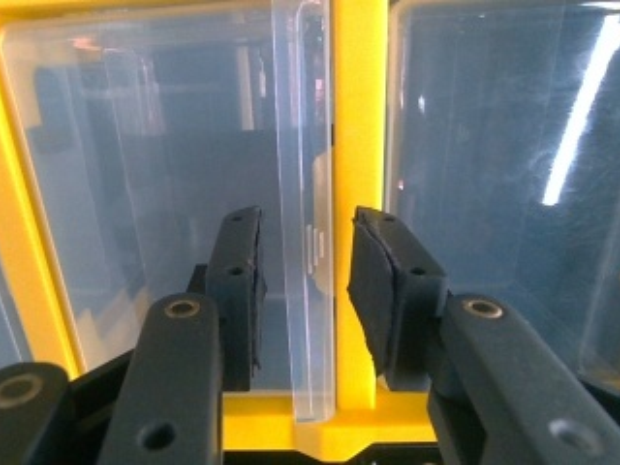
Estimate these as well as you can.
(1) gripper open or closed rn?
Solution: It's open, with a gap between the two fingers.
(2) I'm wondering how far the surface at 47,148 is from the yellow divider @ 359,117. I need it in inches. Leave out the unit.
Solution: 3.0
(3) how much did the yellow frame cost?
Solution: Can't tell the yellow frame's price from a photo.
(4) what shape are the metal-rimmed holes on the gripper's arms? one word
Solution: Round
(5) i need the depth for the yellow divider @ 359,117
I need it in inches. Leave out the unit.
Solution: 4.1
